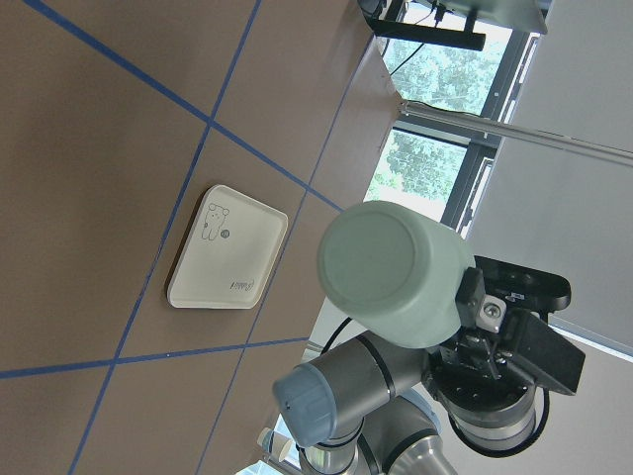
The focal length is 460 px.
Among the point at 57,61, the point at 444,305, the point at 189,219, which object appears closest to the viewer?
the point at 444,305

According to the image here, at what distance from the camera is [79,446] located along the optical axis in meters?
0.702

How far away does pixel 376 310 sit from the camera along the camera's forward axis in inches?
11.32

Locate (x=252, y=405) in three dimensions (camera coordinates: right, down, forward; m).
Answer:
(-0.169, 0.440, 1.219)

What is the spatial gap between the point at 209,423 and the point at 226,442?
0.144 meters

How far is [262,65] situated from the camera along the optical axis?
0.773m

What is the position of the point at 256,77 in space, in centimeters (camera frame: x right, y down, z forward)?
(-10.0, -27.2, 77.1)

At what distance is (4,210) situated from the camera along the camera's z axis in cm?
48.1

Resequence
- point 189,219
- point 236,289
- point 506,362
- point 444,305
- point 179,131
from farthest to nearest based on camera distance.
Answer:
point 236,289, point 189,219, point 179,131, point 506,362, point 444,305

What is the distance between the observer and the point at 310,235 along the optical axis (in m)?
1.176

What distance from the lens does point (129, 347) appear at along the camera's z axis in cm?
72.3

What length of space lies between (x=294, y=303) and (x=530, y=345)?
3.079 ft

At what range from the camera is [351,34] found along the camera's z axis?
1.000 m

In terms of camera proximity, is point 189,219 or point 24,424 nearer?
point 24,424

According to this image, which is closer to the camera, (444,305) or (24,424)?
(444,305)

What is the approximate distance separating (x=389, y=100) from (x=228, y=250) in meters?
0.733

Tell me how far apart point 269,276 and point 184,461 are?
0.444 m

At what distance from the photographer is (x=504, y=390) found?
371mm

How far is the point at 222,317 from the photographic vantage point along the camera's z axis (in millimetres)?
936

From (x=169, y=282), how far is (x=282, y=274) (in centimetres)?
38.9

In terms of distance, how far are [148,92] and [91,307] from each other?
0.983 feet

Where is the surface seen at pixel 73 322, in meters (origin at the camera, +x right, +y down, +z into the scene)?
(-0.323, 0.110, 0.611)

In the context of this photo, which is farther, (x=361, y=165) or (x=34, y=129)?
(x=361, y=165)
